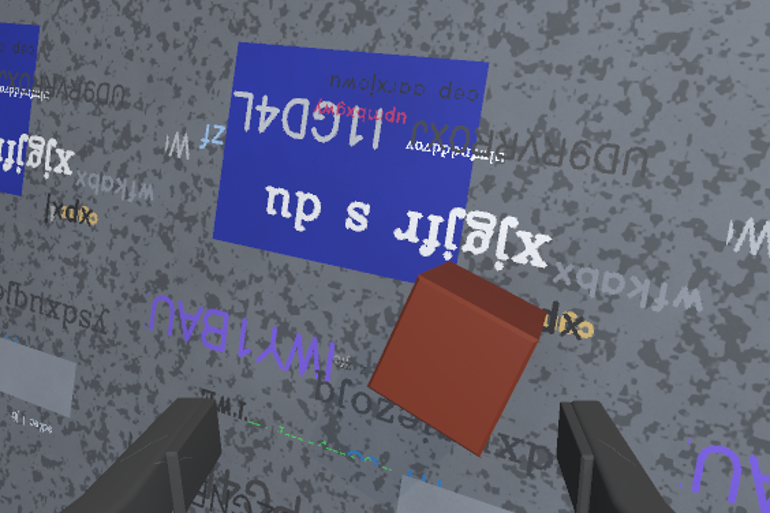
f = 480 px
### To aim at the point at (331, 23), must I shift up or down in what my camera sees?
up

### Operator check: the cube left or right of TCP?
right

### How far from the tips of my gripper is the point at (732, 126)? Give it in inches. A rough figure will do. Number only.
5

### Relative to the hand, does the point at (331, 23) fall on the left or right?
left

### the depth at the cube? Give it in inches. A rough figure will do. Number only.
5

### The point at (331, 23) is how far from the camera? Give it in inches. A rough figure will do. Number only.
7

